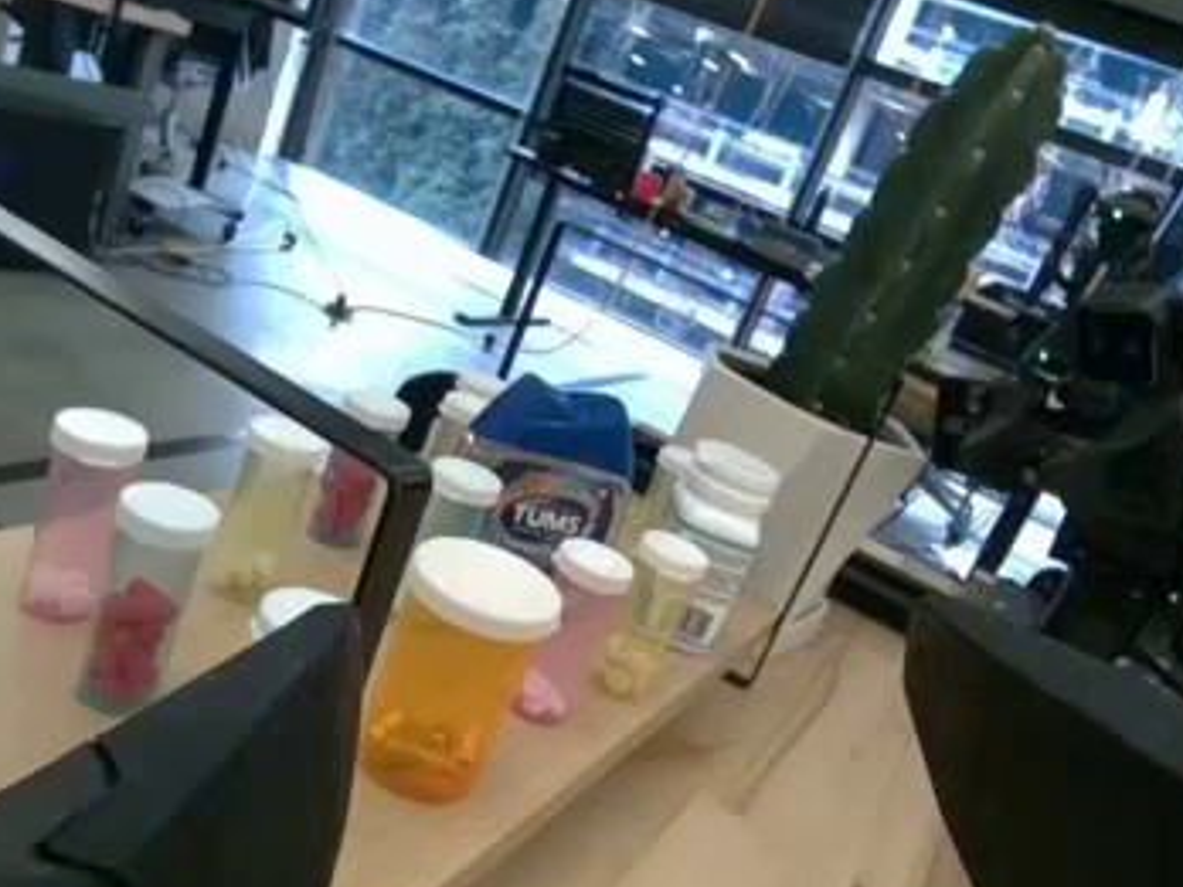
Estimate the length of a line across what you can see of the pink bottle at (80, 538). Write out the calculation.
Physical size ≈ 6.5 cm
Edge pixels: (65, 620), (104, 413)
Apparent size = sqrt((104 - 65)^2 + (620 - 413)^2) = 211 px
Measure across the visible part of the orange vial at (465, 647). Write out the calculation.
Physical size ≈ 7.6 cm
Edge pixels: (415, 800), (498, 551)
Apparent size = sqrt((498 - 415)^2 + (800 - 551)^2) = 262 px
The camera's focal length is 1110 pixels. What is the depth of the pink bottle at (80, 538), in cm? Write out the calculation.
Depth = focal length * physical size / apparent size = 1110 * 6.5 / 211 = 34.2 cm
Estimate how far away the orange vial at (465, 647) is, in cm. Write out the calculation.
Depth = focal length * physical size / apparent size = 1110 * 7.6 / 262 = 32.2 cm
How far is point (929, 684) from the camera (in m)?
0.101
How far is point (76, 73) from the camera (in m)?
3.565
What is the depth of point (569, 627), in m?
0.373
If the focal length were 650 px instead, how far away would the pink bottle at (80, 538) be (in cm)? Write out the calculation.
Depth = focal length * physical size / apparent size = 650 * 6.5 / 211 = 20.0 cm
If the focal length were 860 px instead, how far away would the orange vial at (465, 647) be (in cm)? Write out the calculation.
Depth = focal length * physical size / apparent size = 860 * 7.6 / 262 = 24.9 cm
